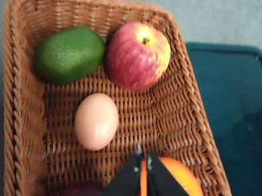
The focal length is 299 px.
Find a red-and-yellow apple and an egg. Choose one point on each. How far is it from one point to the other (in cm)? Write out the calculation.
Red-and-yellow apple: at (138, 55), depth ≈ 31.3 cm
Egg: at (96, 120), depth ≈ 29.4 cm
Difference in the image plane ≈ 7.8 cm
Depth difference = 31.3 − 29.4 = 1.9 cm
Total distance = √(difference in the image plane² + depth difference²) = √(7.8² + 1.9²) = 8.0 cm
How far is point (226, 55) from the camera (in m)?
0.476
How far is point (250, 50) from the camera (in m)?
0.494
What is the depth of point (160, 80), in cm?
37.2
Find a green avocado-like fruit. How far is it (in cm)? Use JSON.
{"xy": [70, 53], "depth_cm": 30.1}
